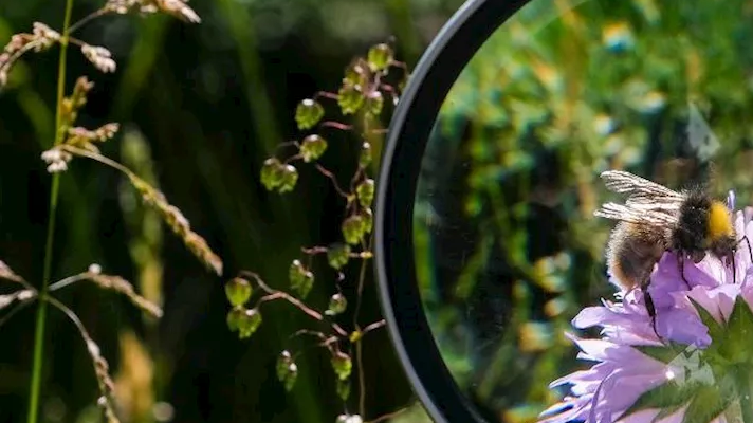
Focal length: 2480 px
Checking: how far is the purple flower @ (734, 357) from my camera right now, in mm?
Roughly 227 mm.

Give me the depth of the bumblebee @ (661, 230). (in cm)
The depth is 23.3 cm.

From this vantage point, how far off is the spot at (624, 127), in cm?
It's roughly 25.2 cm from the lens.

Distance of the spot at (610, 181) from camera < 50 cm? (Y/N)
Y

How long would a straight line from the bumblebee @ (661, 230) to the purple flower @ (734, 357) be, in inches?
That's roughly 0.6 in.

